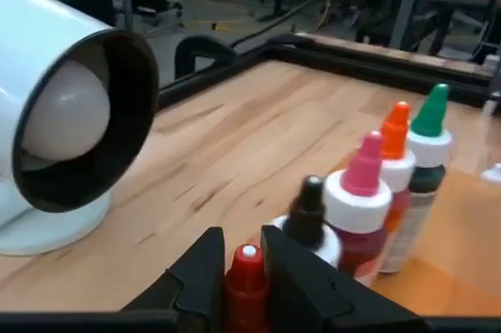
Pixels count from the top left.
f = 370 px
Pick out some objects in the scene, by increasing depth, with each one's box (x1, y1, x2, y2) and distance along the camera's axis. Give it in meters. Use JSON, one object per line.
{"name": "pink capped bottle", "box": [324, 131, 392, 278], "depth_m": 0.141}
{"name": "orange capped bottle", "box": [356, 102, 416, 287], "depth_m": 0.165}
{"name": "green capped bottle", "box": [381, 84, 452, 273], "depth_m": 0.186}
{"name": "small white plastic cap", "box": [23, 61, 110, 161], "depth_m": 0.191}

